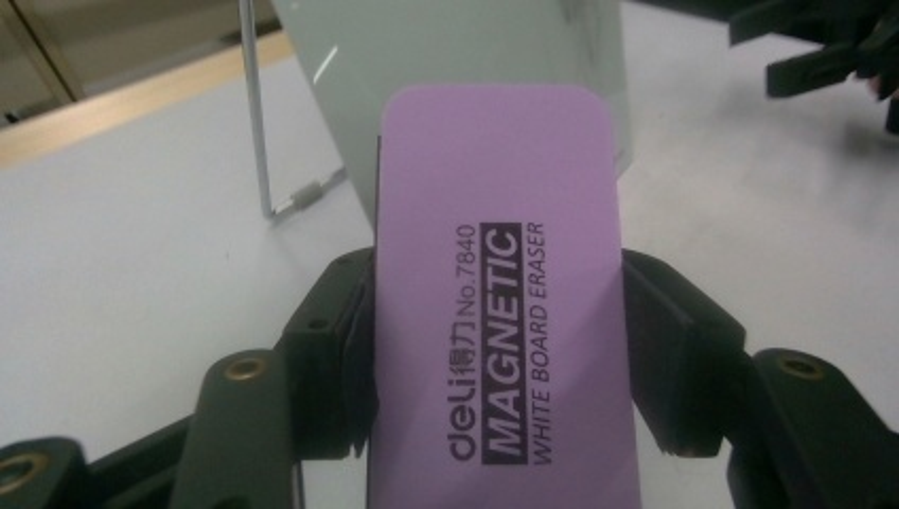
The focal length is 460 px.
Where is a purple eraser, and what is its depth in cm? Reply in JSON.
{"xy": [503, 431], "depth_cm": 7.6}
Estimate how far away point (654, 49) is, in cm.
45.1
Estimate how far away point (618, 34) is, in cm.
27.8
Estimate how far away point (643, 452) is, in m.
0.19
